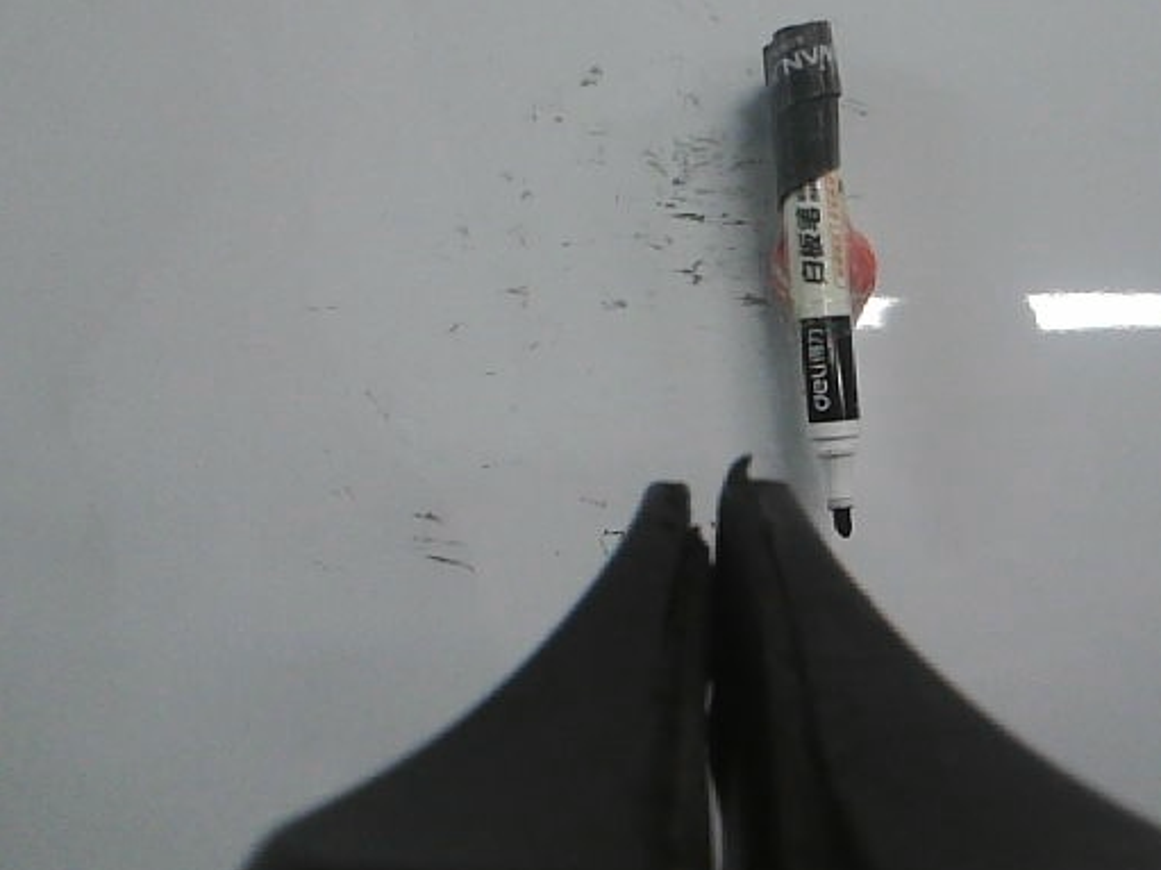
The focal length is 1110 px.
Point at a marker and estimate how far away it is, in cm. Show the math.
Position in the image: (800, 69)
Opposite edges: (801, 25), (845, 534)
Apparent size = sqrt((845 - 801)^2 + (534 - 25)^2) = 511 px
True size ≈ 13.9 cm
Distance from the camera = focal length * true size / apparent size = 1110 * 13.9 / 511 = 30.2 cm
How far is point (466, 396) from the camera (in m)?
0.320
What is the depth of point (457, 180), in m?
0.325
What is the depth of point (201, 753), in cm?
31.5
